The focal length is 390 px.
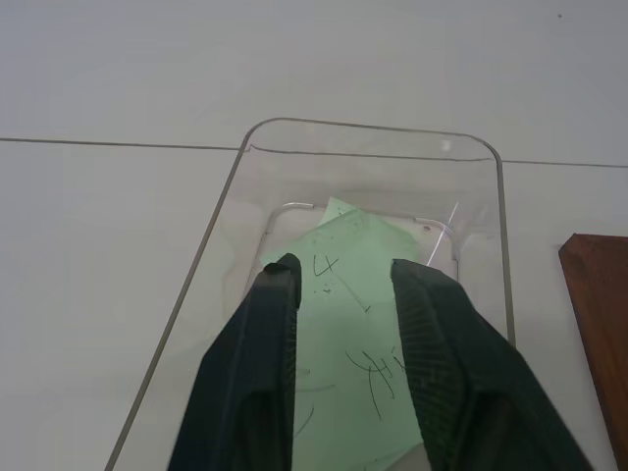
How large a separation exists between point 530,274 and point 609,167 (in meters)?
0.097

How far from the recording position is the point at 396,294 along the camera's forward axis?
0.099m

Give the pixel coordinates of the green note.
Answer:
(357, 329)

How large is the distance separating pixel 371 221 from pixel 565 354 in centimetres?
10.1

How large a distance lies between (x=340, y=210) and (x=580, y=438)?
136 mm

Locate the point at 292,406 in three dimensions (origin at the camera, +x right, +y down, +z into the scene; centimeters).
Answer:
(-0.4, 3.0, 6.8)

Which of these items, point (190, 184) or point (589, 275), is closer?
point (589, 275)

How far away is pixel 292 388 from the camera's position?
68 mm

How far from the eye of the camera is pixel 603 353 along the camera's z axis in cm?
15.4

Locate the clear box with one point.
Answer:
(472, 149)

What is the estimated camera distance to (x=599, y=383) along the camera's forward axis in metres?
0.151

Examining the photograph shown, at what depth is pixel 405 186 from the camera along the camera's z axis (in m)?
0.225

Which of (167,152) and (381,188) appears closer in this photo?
(381,188)

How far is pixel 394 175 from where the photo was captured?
0.758 ft

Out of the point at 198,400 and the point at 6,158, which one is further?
the point at 6,158

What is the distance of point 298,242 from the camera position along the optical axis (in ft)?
0.642

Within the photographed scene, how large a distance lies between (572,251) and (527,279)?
2.5cm

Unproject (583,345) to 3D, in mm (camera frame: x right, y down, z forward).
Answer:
(112, 45, 161)

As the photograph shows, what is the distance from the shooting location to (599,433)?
0.473 ft
